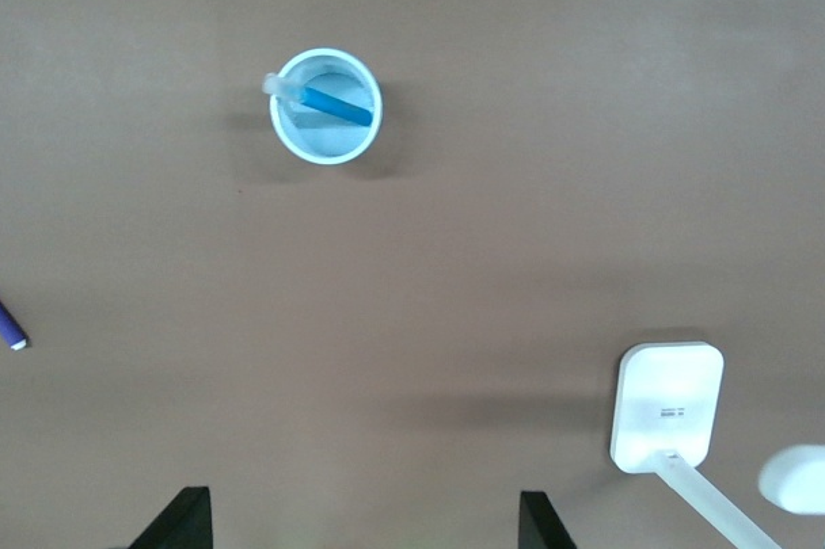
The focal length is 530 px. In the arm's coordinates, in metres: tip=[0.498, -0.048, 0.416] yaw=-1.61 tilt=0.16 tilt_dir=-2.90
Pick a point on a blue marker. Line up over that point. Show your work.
Blue marker: pixel (337, 105)
Going straight down, the gripper lands at: (372, 263)
Offset right in the image ≈ -0.027 m
Offset up in the image ≈ 0.156 m
Image right, in the arm's axes = (cos(yaw), sin(yaw)) = (cos(-1.61), sin(-1.61)) = (-0.039, -0.999)
Image up, in the arm's axes = (-sin(yaw), cos(yaw)) = (0.999, -0.039)
Move = offset right × image right + offset up × image up = -0.027 × (-0.039, -0.999) + 0.156 × (0.999, -0.039) = (0.157, 0.021) m
Goal = tip + move = (0.498, -0.048) + (0.157, 0.021) = (0.655, -0.027) m
Distance to move = √(0.157² + 0.021²) = 0.158 m
Lined up before the move (within 0.02 m)? 0.158 ≥ 0.02, so no
